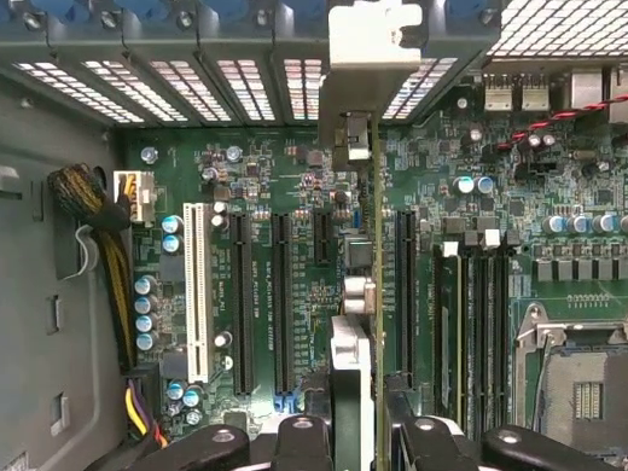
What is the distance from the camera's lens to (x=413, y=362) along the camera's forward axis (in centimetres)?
23.6

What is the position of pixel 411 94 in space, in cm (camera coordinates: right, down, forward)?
(3.8, -5.5, 18.5)

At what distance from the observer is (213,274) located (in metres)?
0.23

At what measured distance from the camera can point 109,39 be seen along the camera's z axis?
0.13m

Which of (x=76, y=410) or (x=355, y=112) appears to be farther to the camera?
(x=76, y=410)

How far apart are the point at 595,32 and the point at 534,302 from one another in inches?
5.02

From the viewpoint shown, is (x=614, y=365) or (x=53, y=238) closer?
(x=53, y=238)

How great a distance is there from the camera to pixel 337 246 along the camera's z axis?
0.775 feet

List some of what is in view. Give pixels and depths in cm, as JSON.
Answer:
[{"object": "motherboard", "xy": [269, 166], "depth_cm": 23.6}, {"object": "gpu", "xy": [350, 432], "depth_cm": 13.0}]

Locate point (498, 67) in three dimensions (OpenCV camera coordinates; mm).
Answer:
(81, -74, 207)

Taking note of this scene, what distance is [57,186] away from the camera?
0.17 m

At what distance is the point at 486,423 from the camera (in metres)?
0.24

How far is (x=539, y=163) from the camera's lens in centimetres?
22.5

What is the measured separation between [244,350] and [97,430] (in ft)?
0.24

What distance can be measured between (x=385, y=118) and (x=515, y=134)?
6.7 cm

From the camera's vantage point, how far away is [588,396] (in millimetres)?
237

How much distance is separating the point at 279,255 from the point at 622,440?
20.1cm

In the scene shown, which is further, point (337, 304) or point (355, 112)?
point (337, 304)
